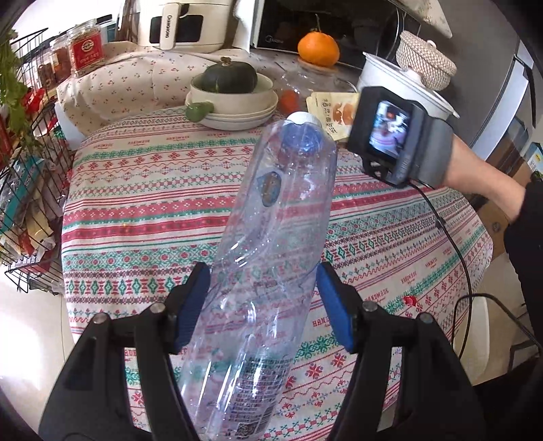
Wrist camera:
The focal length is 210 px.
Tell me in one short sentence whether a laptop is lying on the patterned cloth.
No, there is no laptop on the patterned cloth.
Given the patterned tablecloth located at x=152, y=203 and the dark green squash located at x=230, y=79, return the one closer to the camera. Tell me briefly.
That would be the patterned tablecloth.
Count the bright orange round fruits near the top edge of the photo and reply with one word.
One
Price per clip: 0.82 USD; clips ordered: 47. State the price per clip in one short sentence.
The price per clip is 0.82 USD.
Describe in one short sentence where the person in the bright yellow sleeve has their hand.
The sleeve is black, not yellow, and the hand is at the right side of the photo, holding a dark device.
